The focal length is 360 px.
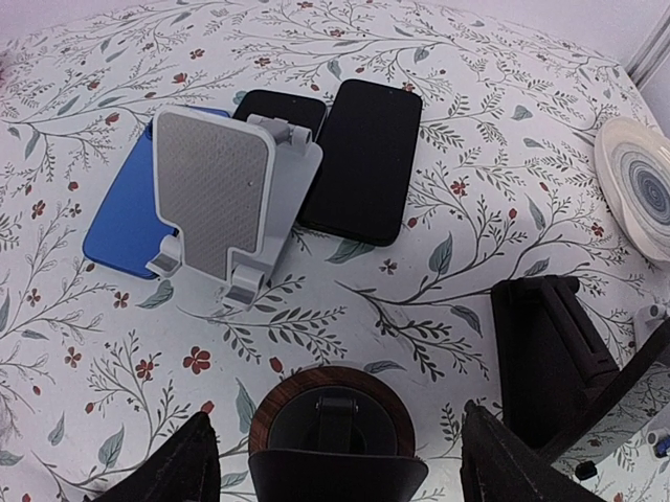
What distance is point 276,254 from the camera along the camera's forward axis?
0.21m

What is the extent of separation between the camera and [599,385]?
0.447 ft

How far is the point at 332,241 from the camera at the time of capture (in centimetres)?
23.2

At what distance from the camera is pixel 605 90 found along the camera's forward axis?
348mm

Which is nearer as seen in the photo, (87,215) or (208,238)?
(208,238)

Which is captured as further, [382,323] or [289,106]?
[289,106]

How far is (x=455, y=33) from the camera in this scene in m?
0.35

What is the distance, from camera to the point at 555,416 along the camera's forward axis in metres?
0.19

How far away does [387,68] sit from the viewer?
309mm

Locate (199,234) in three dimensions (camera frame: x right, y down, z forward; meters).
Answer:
(-0.072, -0.008, 0.178)

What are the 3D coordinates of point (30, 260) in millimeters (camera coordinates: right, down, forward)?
(-239, 9, 208)

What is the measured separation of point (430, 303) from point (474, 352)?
0.04m

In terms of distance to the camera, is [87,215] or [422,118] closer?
[87,215]

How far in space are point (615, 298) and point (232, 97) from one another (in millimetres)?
364

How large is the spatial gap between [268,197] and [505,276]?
17.1 centimetres

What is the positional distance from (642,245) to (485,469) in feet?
0.87

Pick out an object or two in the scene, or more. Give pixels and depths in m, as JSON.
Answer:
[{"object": "smaller black phone", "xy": [277, 110], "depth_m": 0.262}, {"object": "larger black phone", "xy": [366, 157], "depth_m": 0.250}, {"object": "white ringed disc", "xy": [639, 183], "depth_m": 0.271}, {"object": "black block", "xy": [550, 357], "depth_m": 0.201}, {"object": "glossy blue phone", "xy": [110, 231], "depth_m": 0.217}]

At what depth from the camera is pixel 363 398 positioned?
181 millimetres
